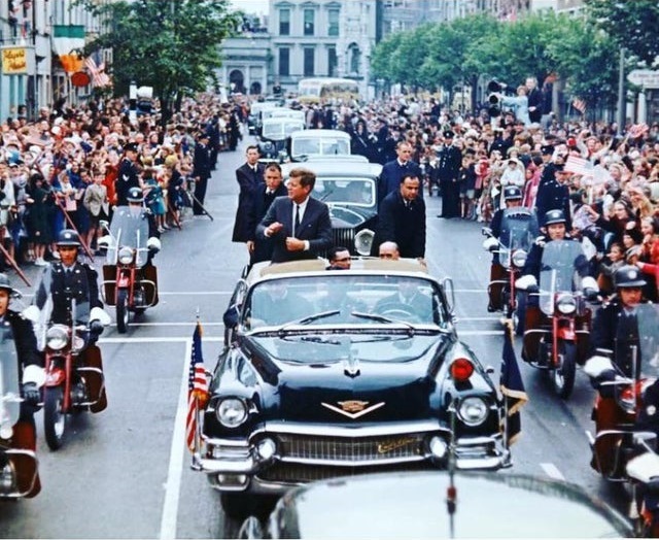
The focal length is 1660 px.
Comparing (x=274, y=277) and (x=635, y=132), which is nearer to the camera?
(x=274, y=277)

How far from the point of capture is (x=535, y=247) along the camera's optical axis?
17.1 meters

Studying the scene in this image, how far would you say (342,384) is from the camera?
10992mm

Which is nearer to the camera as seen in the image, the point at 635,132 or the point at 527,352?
the point at 527,352

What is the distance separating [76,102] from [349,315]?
60990 mm

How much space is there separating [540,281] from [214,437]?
21.6ft

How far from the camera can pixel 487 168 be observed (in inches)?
1470

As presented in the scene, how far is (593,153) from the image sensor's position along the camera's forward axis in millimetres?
35250

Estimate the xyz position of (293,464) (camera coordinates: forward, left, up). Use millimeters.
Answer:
(10688, 229, -1250)

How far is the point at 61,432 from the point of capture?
13852mm

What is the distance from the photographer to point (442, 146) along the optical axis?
42.5 m

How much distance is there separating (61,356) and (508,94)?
51958 mm

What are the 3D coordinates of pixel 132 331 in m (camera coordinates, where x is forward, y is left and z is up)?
(20.38, 2.42, -0.75)

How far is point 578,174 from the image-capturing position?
1126 inches

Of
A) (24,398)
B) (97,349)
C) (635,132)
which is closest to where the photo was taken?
(24,398)

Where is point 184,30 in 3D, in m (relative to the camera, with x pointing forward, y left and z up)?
(53.75, 4.69, 7.75)

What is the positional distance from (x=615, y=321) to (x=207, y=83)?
44.7 metres

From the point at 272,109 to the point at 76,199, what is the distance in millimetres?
43037

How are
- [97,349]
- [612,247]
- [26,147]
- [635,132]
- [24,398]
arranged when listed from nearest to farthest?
[24,398] → [97,349] → [612,247] → [26,147] → [635,132]

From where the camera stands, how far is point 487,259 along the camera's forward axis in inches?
1141

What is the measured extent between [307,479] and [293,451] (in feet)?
0.69

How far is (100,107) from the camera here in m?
62.8

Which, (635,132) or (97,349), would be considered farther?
(635,132)
